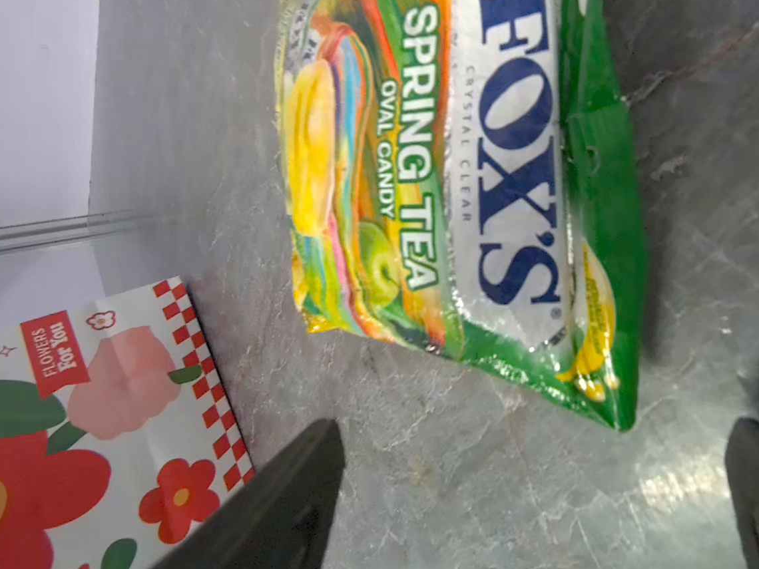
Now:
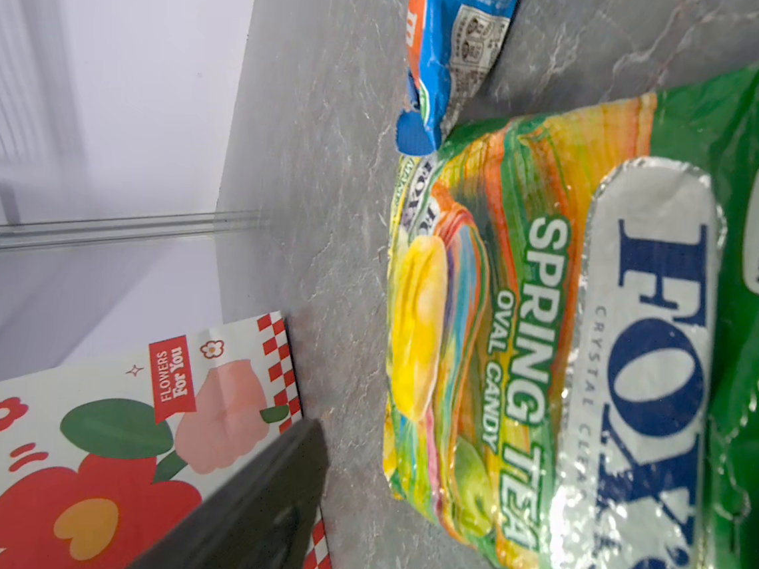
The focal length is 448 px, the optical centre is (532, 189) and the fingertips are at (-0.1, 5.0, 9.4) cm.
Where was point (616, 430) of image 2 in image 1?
[489, 155]
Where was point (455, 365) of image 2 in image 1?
[350, 161]
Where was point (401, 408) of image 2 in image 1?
[304, 231]
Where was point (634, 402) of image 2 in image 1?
[502, 128]
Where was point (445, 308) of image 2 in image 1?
[335, 116]
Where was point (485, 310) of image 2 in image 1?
[371, 102]
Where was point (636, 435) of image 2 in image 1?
[505, 152]
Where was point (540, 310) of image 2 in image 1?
[420, 85]
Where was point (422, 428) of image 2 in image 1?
[326, 236]
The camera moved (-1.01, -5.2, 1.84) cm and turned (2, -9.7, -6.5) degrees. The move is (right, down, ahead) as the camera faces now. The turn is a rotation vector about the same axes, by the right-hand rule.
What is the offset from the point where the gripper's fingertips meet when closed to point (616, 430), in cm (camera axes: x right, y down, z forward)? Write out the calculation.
In image 1: (489, 155)
Lens distortion: small
Without the rotation = (489, 155) rotated by (-2, 9.7, 6.5) degrees = (568, 170)
Parallax in y = 170 − 430 = -260 px
Pixels from centre = 170 − 189 = -19 px
Depth = (focal length × move down − pixels from centre × move ahead) ÷ parallax = (448 × (-5.2) − (-19) × 1.84) ÷ (-260) = (-2329.6 − (-34.96)) ÷ (-260) = -2294.64 ÷ (-260) = 8.8 cm
Right of the camera ≈ 1.6 cm
Down from the camera ≈ 4.5 cm
Offset = (right, down, depth) − fingertips = (1.6, 4.5, 8.8) − (-0.1, 5.0, 9.4) = (1.7, -0.5, -0.6) cm
Would the fingertips close on that exact spot? yes
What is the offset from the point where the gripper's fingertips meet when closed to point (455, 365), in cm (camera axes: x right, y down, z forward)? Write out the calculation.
In image 1: (350, 161)
Lens distortion: small
Without the rotation = (350, 161) rotated by (-2, 9.7, 6.5) degrees = (437, 163)
Parallax in y = 163 − 365 = -202 px
Pixels from centre = 163 − 189 = -26 px
Depth = (focal length × move down − pixels from centre × move ahead) ÷ parallax = (448 × (-5.2) − (-26) × 1.84) ÷ (-202) = (-2329.6 − (-47.84)) ÷ (-202) = -2281.76 ÷ (-202) = 11.3 cm
Right of the camera ≈ -1.9 cm
Down from the camera ≈ 4.2 cm
Offset = (right, down, depth) − fingertips = (-1.9, 4.2, 11.3) − (-0.1, 5.0, 9.4) = (-1.8, -0.8, 1.9) cm
Would the fingertips close on that exact spot? no
